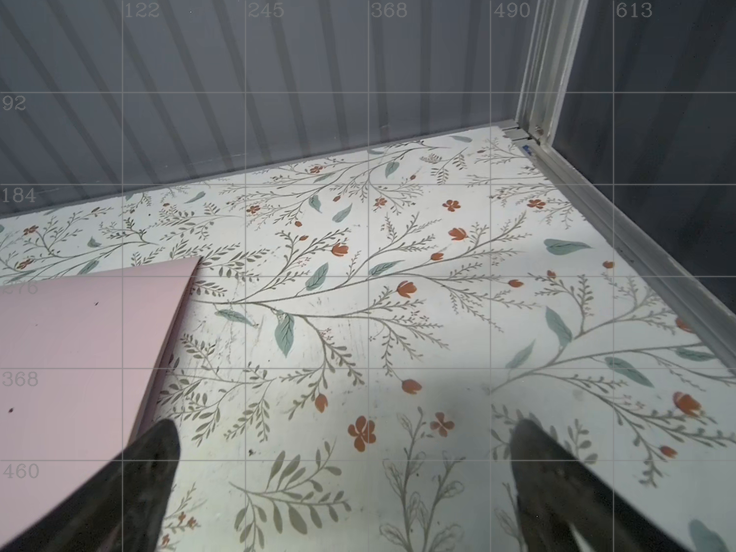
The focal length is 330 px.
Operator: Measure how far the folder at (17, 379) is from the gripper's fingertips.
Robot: Approximately 307 mm
